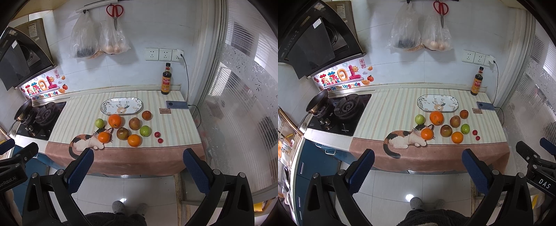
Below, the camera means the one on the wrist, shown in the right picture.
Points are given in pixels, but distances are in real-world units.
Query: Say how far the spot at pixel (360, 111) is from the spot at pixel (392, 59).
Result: About 0.439 m, straight-line.
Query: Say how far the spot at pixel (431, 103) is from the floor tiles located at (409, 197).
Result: About 1.022 m, straight-line.
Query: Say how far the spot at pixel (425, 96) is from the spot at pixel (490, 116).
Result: About 0.500 m, straight-line.
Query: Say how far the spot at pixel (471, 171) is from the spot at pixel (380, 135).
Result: About 0.562 m, straight-line.
